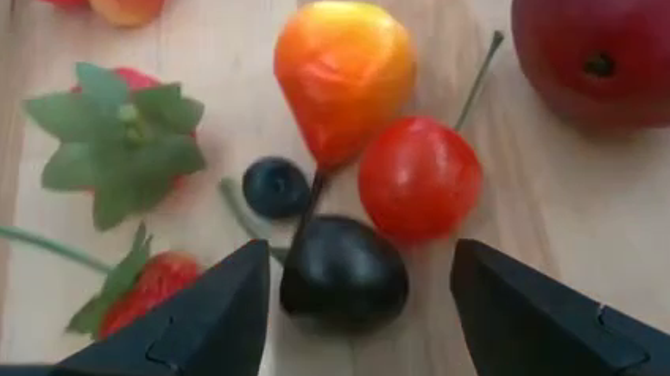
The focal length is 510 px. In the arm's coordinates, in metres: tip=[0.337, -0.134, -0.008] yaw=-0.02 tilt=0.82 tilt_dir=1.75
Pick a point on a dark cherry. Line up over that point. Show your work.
Dark cherry: at (342, 272)
Spot straight below the gripper: (373, 262)
Error right in the picture ≈ -0.006 m
Error up in the picture ≈ -0.004 m
Picture right, in the arm's axes = (cos(yaw), sin(yaw)) = (cos(-0.02), sin(-0.02)) = (1.000, -0.020)
Picture up, in the arm's axes = (-sin(yaw), cos(yaw)) = (0.020, 1.000)
Move = error right · picture right + error up · picture up = -0.006 · (1.000, -0.020) + (-0.004) · (0.020, 1.000) = (-0.006, -0.004) m
New position = tip + move = (0.337, -0.134) + (-0.006, -0.004) = (0.331, -0.138) m
Length of the move = √((-0.006)² + (-0.004)²) = 0.007 m
Lined up before the move (within 0.02 m)? 0.007 < 0.02, so yes
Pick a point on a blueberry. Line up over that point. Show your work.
Blueberry: at (277, 185)
Spot straight below the gripper: (373, 262)
Error right in the picture ≈ -0.021 m
Error up in the picture ≈ 0.019 m
Picture right, in the arm's axes = (cos(yaw), sin(yaw)) = (cos(-0.02), sin(-0.02)) = (1.000, -0.020)
Picture up, in the arm's axes = (-sin(yaw), cos(yaw)) = (0.020, 1.000)
Move = error right · picture right + error up · picture up = -0.021 · (1.000, -0.020) + 0.019 · (0.020, 1.000) = (-0.021, 0.019) m
New position = tip + move = (0.337, -0.134) + (-0.021, 0.019) = (0.316, -0.115) m
Length of the move = √((-0.021)² + 0.019²) = 0.028 m
Lined up before the move (within 0.02 m)? 0.028 ≥ 0.02, so no
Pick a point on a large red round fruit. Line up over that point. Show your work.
Large red round fruit: at (653, 2)
Spot straight below the gripper: (373, 262)
Error right in the picture ≈ 0.052 m
Error up in the picture ≈ 0.032 m
Picture right, in the arm's axes = (cos(yaw), sin(yaw)) = (cos(-0.02), sin(-0.02)) = (1.000, -0.020)
Picture up, in the arm's axes = (-sin(yaw), cos(yaw)) = (0.020, 1.000)
Move = error right · picture right + error up · picture up = 0.052 · (1.000, -0.020) + 0.032 · (0.020, 1.000) = (0.053, 0.031) m
New position = tip + move = (0.337, -0.134) + (0.053, 0.031) = (0.390, -0.103) m
Length of the move = √(0.053² + 0.031²) = 0.061 m
Lined up before the move (within 0.02 m)? 0.061 ≥ 0.02, so no
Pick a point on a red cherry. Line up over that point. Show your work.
Red cherry: at (419, 180)
Spot straight below the gripper: (373, 262)
Error right in the picture ≈ 0.011 m
Error up in the picture ≈ 0.012 m
Picture right, in the arm's axes = (cos(yaw), sin(yaw)) = (cos(-0.02), sin(-0.02)) = (1.000, -0.020)
Picture up, in the arm's axes = (-sin(yaw), cos(yaw)) = (0.020, 1.000)
Move = error right · picture right + error up · picture up = 0.011 · (1.000, -0.020) + 0.012 · (0.020, 1.000) = (0.011, 0.012) m
New position = tip + move = (0.337, -0.134) + (0.011, 0.012) = (0.348, -0.122) m
Length of the move = √(0.011² + 0.012²) = 0.016 m
Lined up before the move (within 0.02 m)? 0.016 < 0.02, so yes
